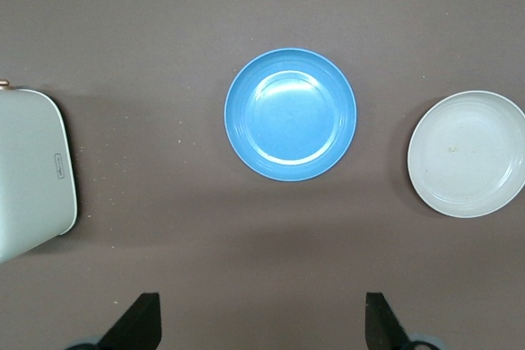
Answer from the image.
> right shift needed to reach the blue plate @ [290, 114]?
yep
> Tell me the along-axis distance from the gripper's tips to the blue plate. Answer in cm.
Around 38.8 centimeters forward.
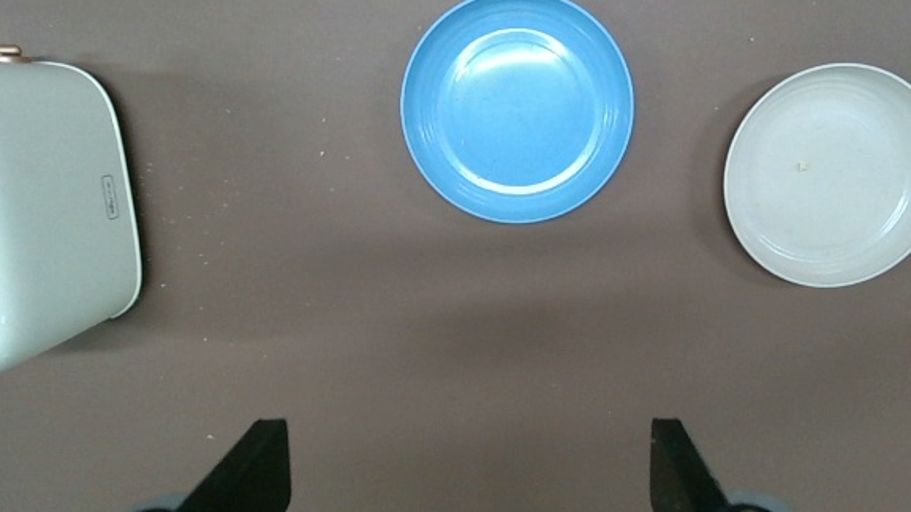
> right shift needed to reach the blue plate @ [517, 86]?
yep
> Tell me the along-axis distance from the gripper's tips to the blue plate. Answer in cm.
Around 38.7 centimeters forward.
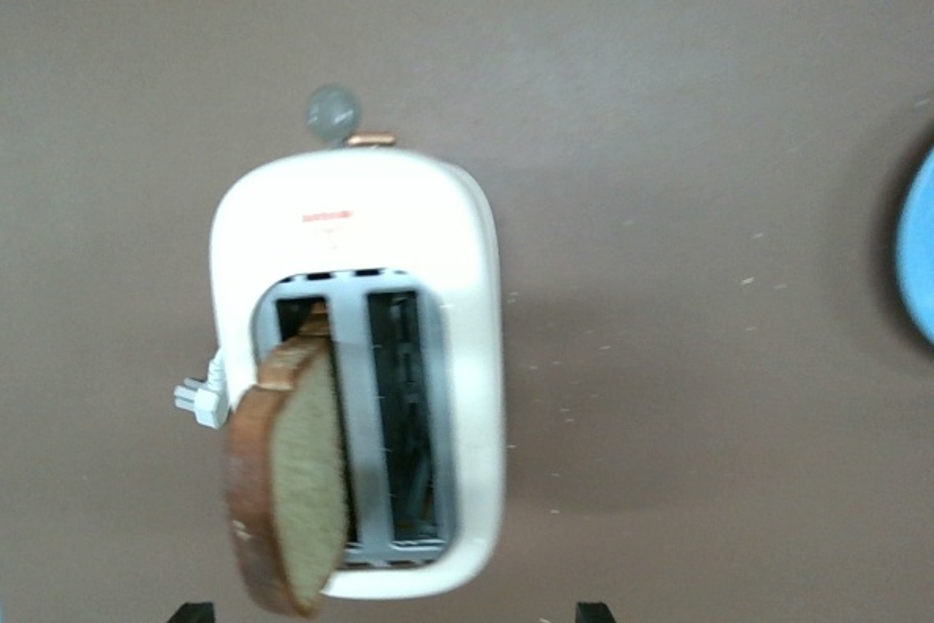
> right shift needed to reach the blue plate @ [908, 250]?
yep
> Tell me the along-axis distance from the gripper's tips to the blue plate @ [908, 250]. Answer in cm.
Around 22.7 centimeters forward.
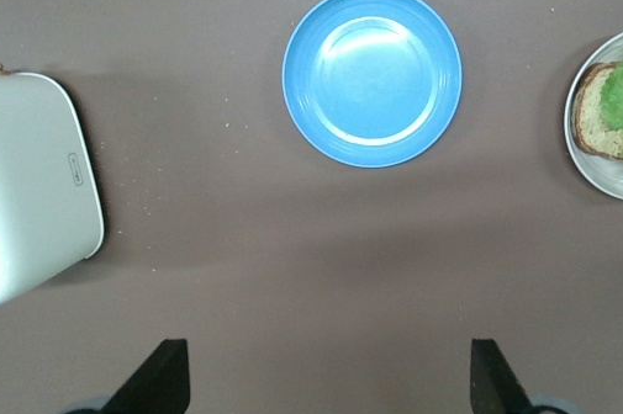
> right shift needed to reach the blue plate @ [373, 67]?
yep
> Tell me the along-axis distance from the gripper's tips to the blue plate. Answer in cm.
Around 39.5 centimeters forward.
